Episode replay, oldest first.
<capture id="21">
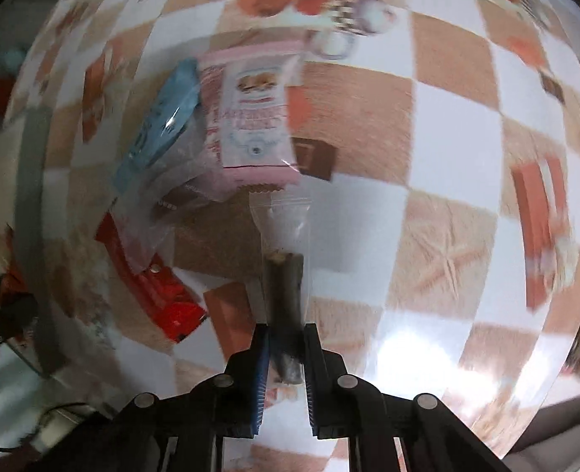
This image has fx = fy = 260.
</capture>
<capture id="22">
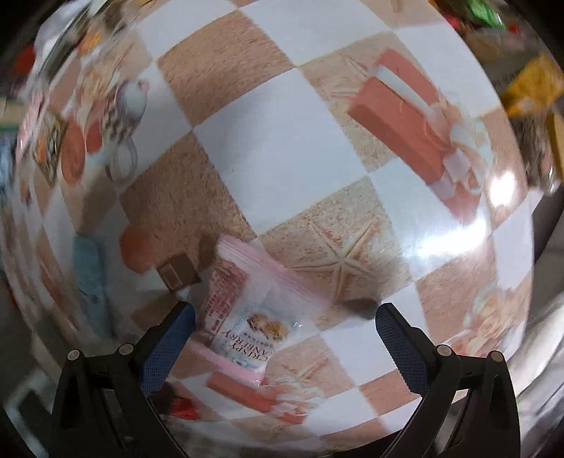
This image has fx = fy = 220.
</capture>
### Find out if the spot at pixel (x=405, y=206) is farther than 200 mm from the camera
no

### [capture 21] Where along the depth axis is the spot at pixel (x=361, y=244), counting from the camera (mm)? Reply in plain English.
Estimated at 125 mm.

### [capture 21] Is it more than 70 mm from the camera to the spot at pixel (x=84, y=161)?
yes

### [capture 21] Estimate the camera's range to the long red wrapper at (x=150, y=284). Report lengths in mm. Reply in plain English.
Roughly 132 mm.

